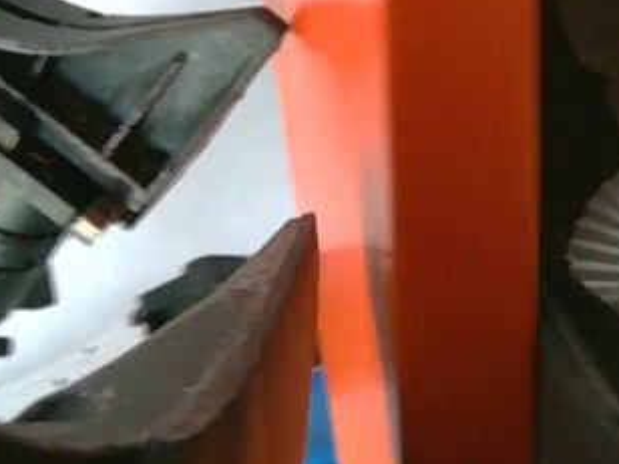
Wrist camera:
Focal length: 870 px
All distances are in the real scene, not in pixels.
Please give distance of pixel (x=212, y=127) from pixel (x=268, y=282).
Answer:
Looks like 219 millimetres.
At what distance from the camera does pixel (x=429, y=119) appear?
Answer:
About 85 millimetres.
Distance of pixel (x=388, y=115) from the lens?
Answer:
The depth is 85 millimetres.
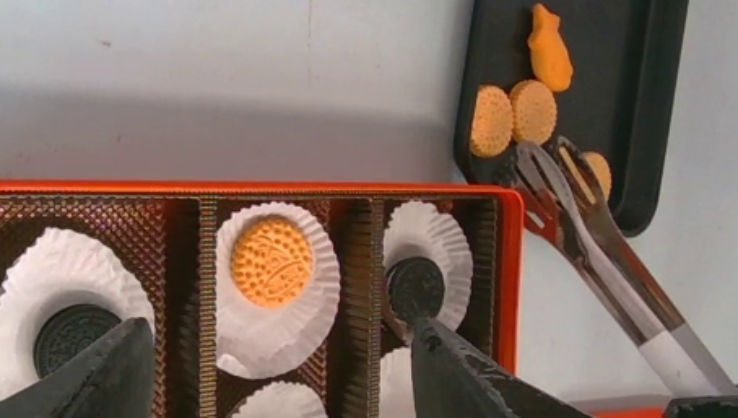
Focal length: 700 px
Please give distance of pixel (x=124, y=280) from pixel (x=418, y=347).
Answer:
Looks like 229 millimetres.
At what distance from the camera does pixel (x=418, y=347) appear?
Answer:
About 139 millimetres.
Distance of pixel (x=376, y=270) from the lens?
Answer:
The depth is 394 millimetres.
